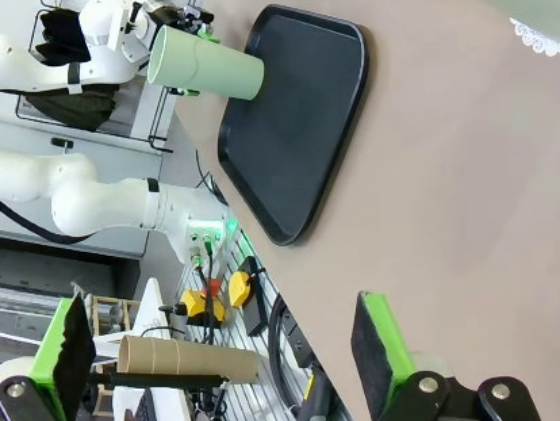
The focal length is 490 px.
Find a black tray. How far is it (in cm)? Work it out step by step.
Location: (283, 137)
Opposite edges: (257, 219), (321, 16)
Apparent size = √((321 − 257)² + (219 − 16)²) = 213 px
Real size ≈ 26.6 cm
Depth = focal length × real size / apparent size = 490 × 26.6 / 213 = 61.2 cm
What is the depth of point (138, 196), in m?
1.046
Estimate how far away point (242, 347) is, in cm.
93.0
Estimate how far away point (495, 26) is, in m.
0.319
